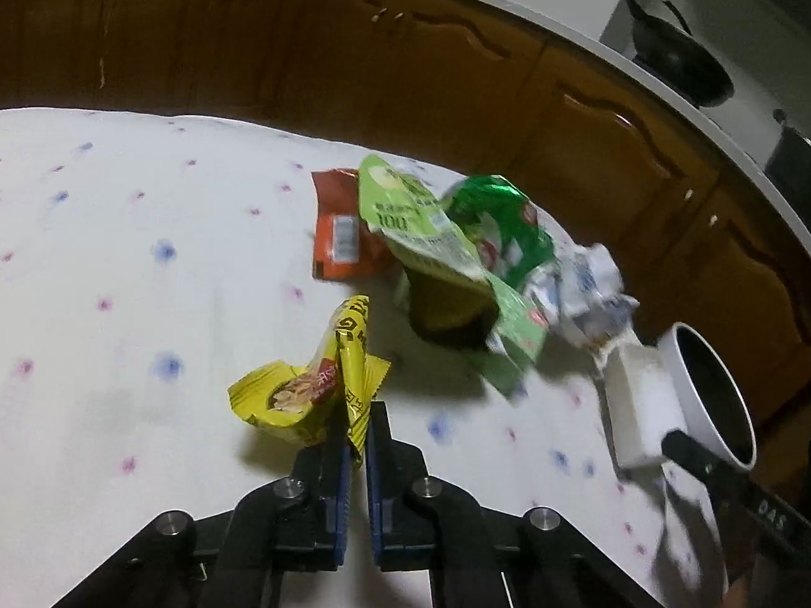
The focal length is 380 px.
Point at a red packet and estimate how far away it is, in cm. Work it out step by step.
Position in the image: (346, 250)
Edge pixels: (352, 170), (353, 276)
Apparent span = sqrt((353 - 352)**2 + (276 - 170)**2) = 106 px
Actual span ~ 6.1 cm
Depth = focal length * actual span / apparent span = 380 * 6.1 / 106 = 21.9 cm
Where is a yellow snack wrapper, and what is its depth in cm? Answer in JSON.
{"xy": [287, 401], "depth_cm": 11.3}
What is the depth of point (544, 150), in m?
0.689
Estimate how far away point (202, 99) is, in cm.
111.1
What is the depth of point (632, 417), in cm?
19.0
